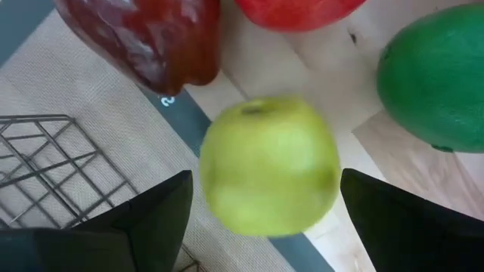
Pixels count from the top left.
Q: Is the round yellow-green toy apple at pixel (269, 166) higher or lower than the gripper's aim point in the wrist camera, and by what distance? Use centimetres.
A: 0.7 up
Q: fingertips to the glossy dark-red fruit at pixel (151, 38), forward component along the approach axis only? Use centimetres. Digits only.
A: 1.7
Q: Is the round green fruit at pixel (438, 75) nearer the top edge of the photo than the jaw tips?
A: yes
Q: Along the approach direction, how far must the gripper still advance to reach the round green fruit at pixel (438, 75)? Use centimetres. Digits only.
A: 1.3
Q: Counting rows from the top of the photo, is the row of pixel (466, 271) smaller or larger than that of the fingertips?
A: larger
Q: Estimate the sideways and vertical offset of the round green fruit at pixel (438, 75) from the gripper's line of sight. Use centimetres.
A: 7.5 right and 4.5 up
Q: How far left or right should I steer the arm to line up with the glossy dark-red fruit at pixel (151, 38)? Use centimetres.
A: 5.0 left
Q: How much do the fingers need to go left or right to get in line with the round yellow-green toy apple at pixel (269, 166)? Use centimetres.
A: 0.1 right
